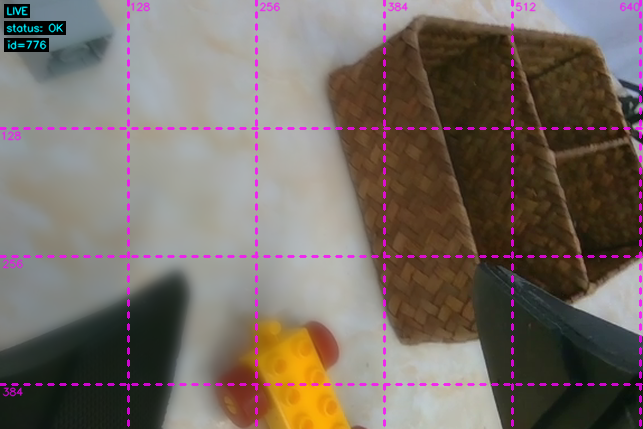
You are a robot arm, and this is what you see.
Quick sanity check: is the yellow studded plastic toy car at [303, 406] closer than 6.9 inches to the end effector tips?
Yep
